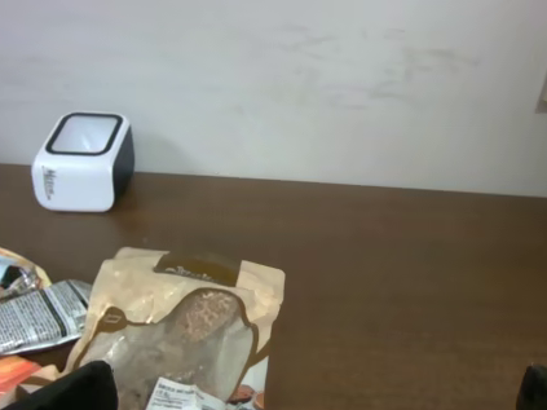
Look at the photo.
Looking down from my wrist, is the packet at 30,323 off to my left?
yes
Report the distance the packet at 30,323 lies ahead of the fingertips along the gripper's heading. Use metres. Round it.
0.16 metres
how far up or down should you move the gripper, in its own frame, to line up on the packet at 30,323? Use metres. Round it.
down by 0.11 metres
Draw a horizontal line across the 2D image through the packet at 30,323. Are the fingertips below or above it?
below
